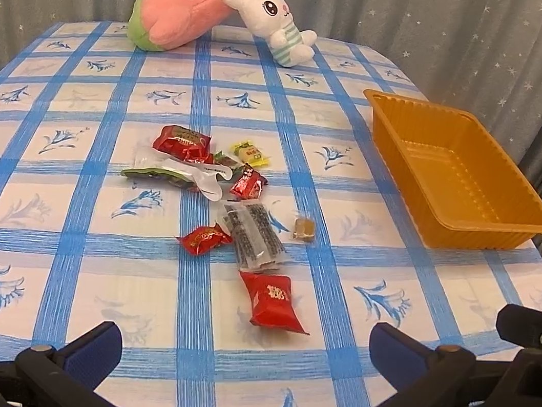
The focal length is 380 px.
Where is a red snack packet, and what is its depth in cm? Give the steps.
Position in the image: (206, 238)
Edge pixels: (183, 247), (223, 231)
Span in the image = √((223 − 183)² + (247 − 231)²) = 43 px
Real span ≈ 3.9 cm
Depth = focal length × real span ÷ span in the image = 380 × 3.9 ÷ 43 = 34.5 cm
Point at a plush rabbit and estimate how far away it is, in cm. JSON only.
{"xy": [263, 11], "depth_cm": 56.5}
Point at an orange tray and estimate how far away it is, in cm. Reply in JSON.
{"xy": [465, 196], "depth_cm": 48.0}
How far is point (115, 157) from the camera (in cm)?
42.0
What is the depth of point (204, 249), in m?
0.34
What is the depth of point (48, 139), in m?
0.43
